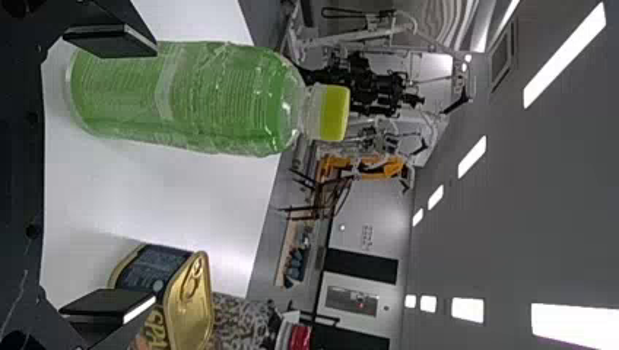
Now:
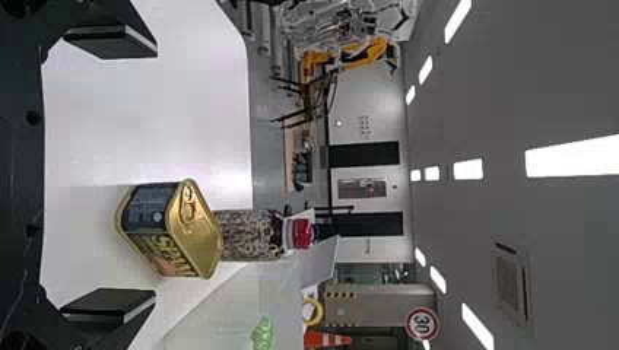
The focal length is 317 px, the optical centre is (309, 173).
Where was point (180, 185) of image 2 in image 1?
[192, 256]
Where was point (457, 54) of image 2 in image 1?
[467, 191]
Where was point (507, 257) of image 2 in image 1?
out of view
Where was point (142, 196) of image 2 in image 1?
[148, 257]
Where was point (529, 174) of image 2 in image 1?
[534, 331]
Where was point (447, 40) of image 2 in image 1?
[459, 175]
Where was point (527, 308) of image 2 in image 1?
out of view
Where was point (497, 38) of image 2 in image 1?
[507, 184]
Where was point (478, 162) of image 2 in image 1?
[479, 303]
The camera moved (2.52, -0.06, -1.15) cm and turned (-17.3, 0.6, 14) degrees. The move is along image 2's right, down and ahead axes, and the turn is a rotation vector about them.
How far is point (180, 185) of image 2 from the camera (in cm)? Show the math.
Same point in image 1: (192, 256)
Lens distortion: small
Without the rotation = (192, 256) rotated by (17.3, -0.6, -14) degrees = (205, 184)
Parallax in x = 205 - 180 = 25 px
Pixels from centre = 205 - 309 = -104 px
Depth = (focal length * move right - pixels from centre * move ahead) / parallax = (317 * 2.52 - (-104) * (-1.15)) / 25 = (798.84 - 119.6) / 25 = 679.24 / 25 = 27.2 cm
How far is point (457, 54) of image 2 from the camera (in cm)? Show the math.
Same point in image 1: (467, 191)
Lens distortion: small
Without the rotation = (467, 191) rotated by (17.3, -0.6, -14) degrees = (458, 54)
Parallax in x = 458 - 457 = 1 px, too small to triangulate
Depth ~ 512.0 cm
